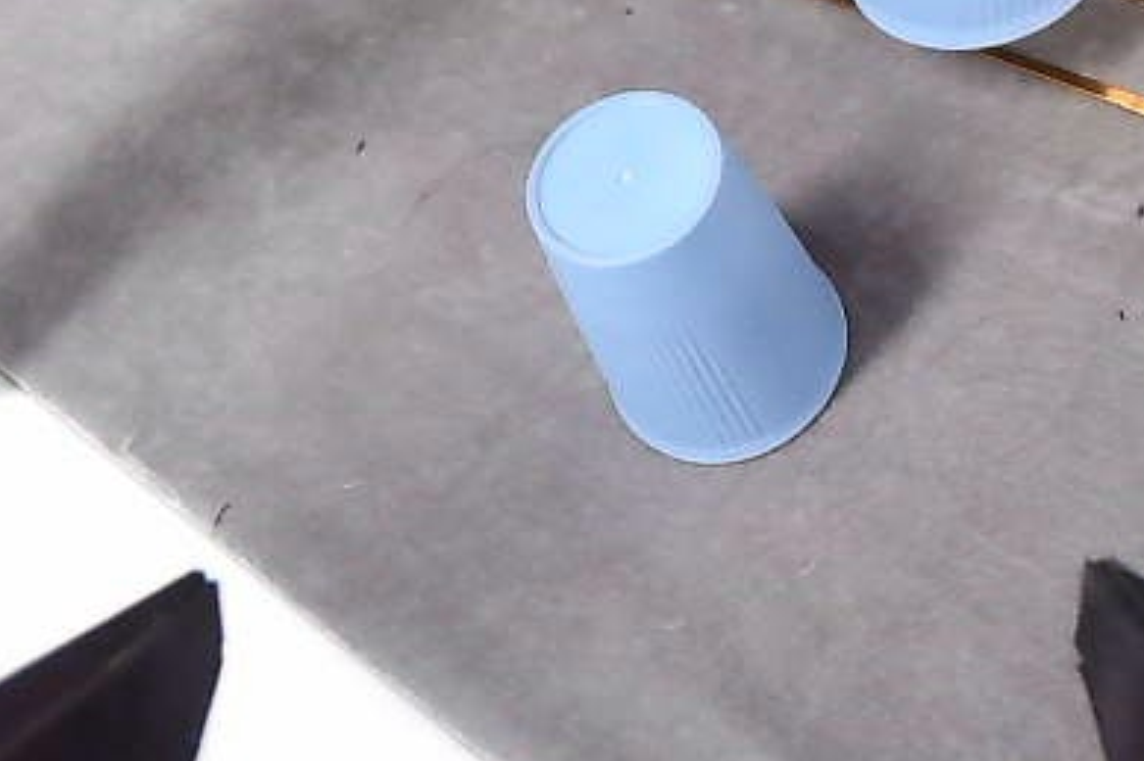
<question>In this picture, how far from the camera is the blue cup at (x=716, y=327)?
(A) 37.0 centimeters
(B) 24.1 centimeters
(C) 56.8 centimeters
(D) 87.2 centimeters</question>
<answer>A</answer>
<question>To pick up the blue cup at (x=716, y=327), how wide is it across?
(A) 6.7 centimeters
(B) 12.4 centimeters</question>
<answer>A</answer>
